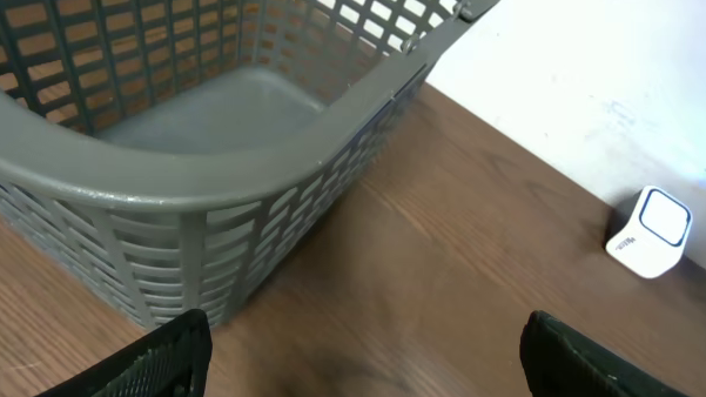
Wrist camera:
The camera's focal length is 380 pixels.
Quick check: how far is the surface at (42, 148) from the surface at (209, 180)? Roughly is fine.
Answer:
Somewhere around 4 cm.
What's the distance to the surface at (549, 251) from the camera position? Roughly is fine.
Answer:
About 55 cm.
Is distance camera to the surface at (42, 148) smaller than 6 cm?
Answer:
no
